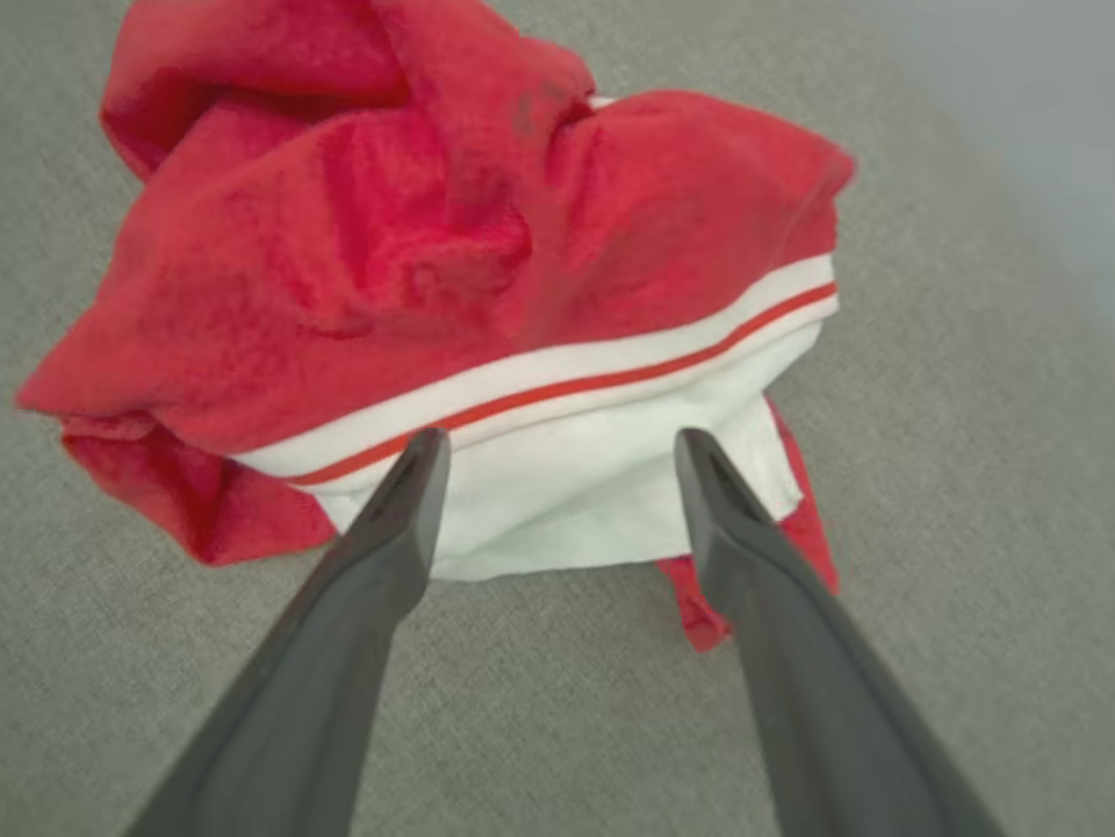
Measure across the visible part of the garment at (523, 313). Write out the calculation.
Actual span ≈ 16.0 cm
Opposite edges: (116, 243), (796, 360)
Span in the image = √((796 − 116)² + (360 − 243)²) = 690 px
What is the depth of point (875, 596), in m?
0.20
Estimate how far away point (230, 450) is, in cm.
12.0
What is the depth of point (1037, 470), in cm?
22.3
